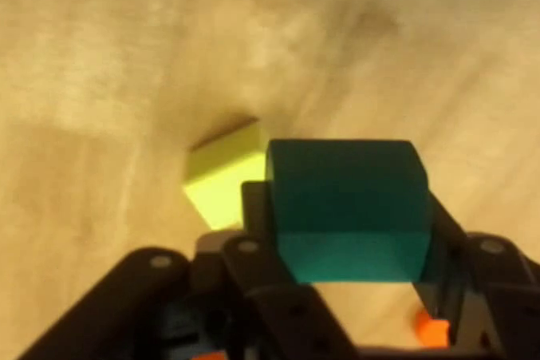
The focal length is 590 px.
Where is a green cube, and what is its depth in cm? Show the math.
Location: (348, 251)
Edge pixels: (273, 212), (435, 210)
Size in pixels = sqrt((435 - 273)^2 + (212 - 210)^2) = 162 px
Physical size: about 4.0 cm
Depth = focal length * physical size / size in pixels = 590 * 4.0 / 162 = 14.6 cm
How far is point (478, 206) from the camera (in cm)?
28.4
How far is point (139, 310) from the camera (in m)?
0.103
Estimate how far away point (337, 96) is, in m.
0.237
